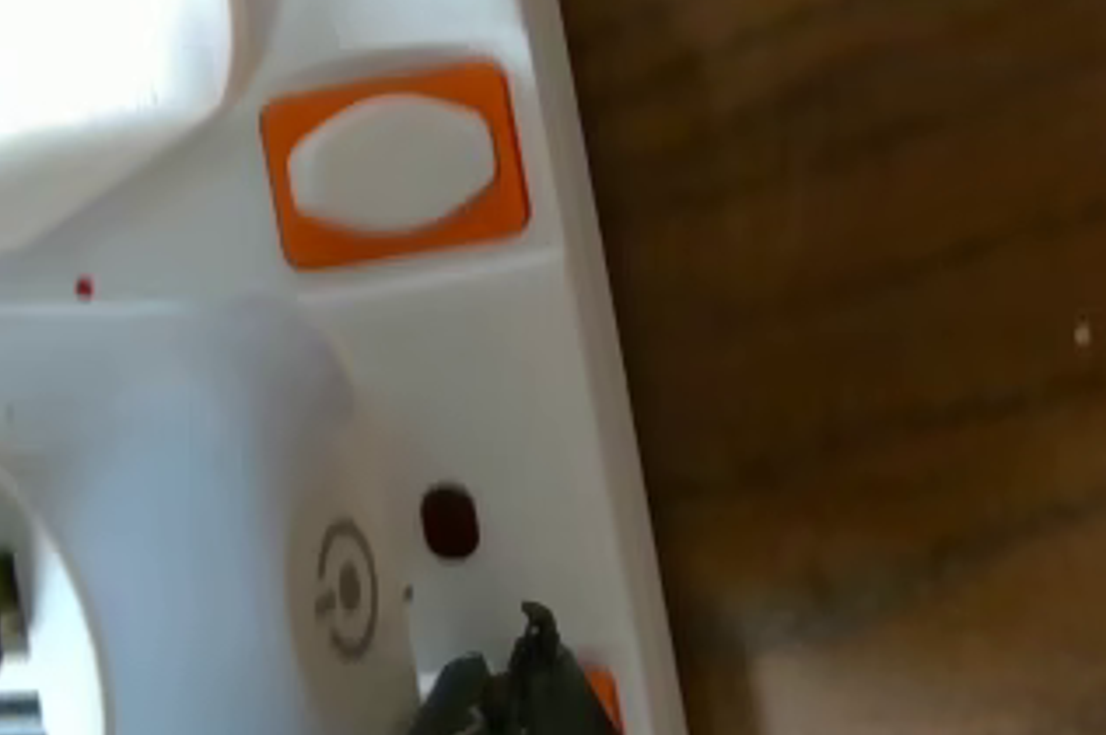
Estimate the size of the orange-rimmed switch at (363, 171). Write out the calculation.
True size ≈ 2.1 cm
Edges: (274, 188), (515, 145)
Size in pixels = √((515 − 274)² + (188 − 145)²) = 245 px
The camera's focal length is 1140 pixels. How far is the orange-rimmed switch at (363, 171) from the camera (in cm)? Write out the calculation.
Distance from the camera = focal length × true size ÷ size in pixels = 1140 × 2.1 ÷ 245 = 9.8 cm
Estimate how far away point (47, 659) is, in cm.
7.0
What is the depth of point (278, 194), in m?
0.100
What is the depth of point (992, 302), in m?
0.105
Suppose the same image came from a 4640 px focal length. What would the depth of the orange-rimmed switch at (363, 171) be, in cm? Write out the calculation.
Distance from the camera = focal length × true size ÷ size in pixels = 4640 × 2.1 ÷ 245 = 39.8 cm
